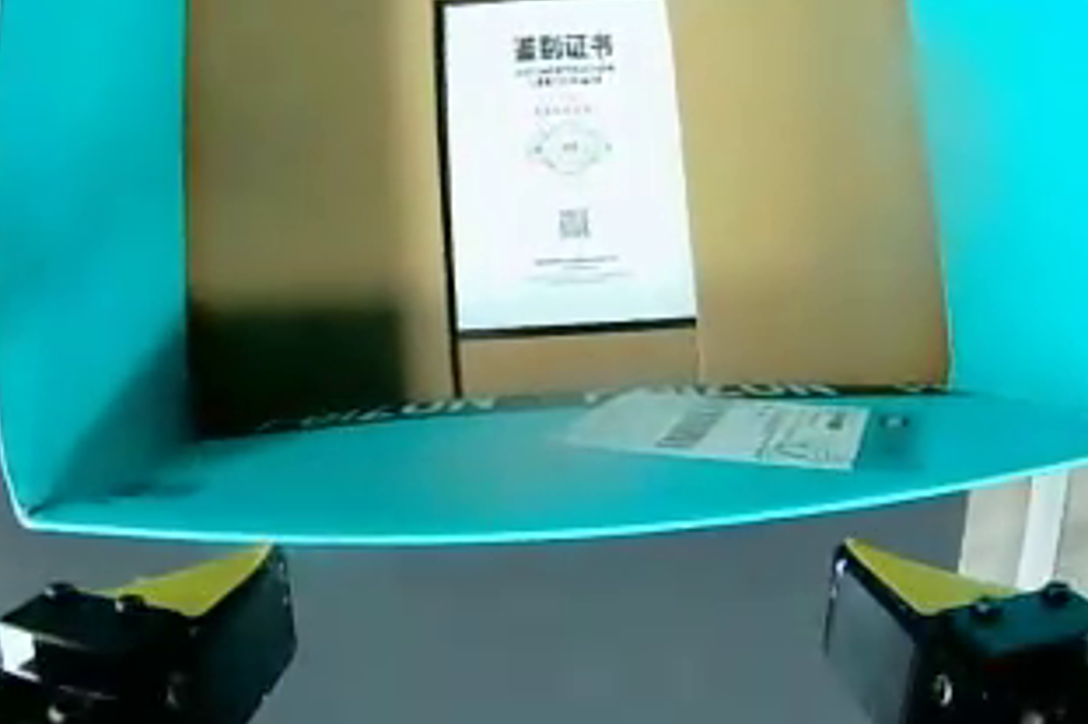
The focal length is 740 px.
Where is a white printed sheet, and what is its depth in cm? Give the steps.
Position in the image: (571, 162)
Opposite edges: (447, 171), (681, 157)
Size in pixels = √((681 - 447)² + (171 - 157)²) = 234 px
Physical size ≈ 11.3 cm
Distance = focal length · physical size / size in pixels = 740 · 11.3 / 234 = 35.7 cm
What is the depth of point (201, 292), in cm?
34.3
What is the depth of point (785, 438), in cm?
25.1
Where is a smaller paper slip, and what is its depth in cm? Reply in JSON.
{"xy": [722, 421], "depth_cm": 27.4}
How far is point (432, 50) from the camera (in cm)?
34.5
